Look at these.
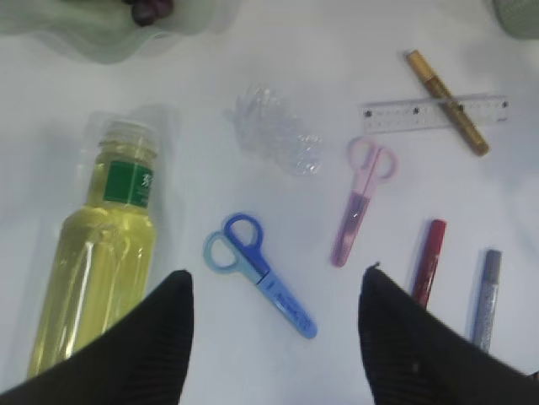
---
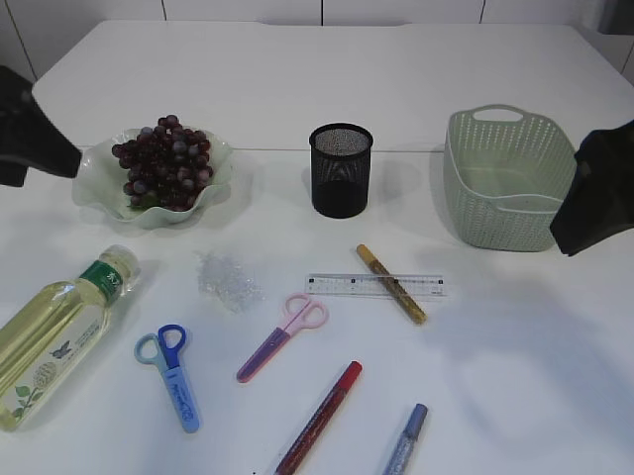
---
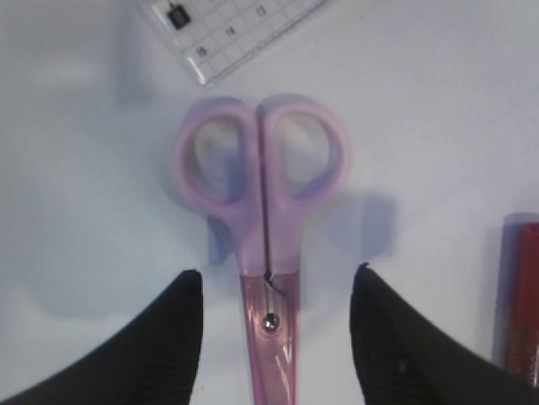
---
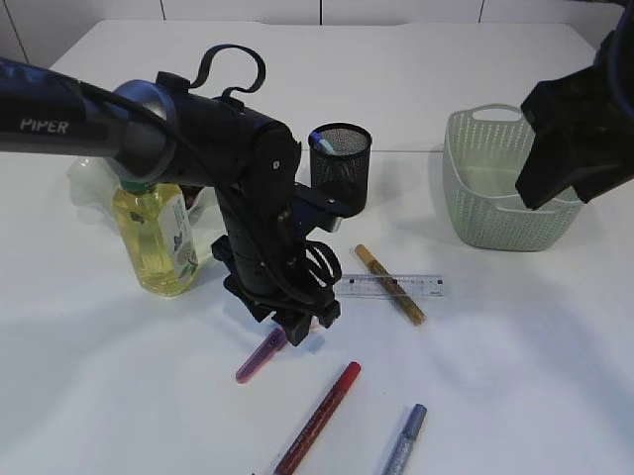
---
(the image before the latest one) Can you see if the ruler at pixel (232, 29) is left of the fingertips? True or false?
True
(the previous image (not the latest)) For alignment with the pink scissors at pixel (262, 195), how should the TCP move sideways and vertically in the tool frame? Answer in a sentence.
Jog 0.5 cm to the left and 2.5 cm up.
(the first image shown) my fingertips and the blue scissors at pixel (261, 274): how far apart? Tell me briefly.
22.6 cm in a straight line.
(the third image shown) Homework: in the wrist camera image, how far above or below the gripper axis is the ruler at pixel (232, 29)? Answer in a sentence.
Moving 7.3 cm up aligns it.
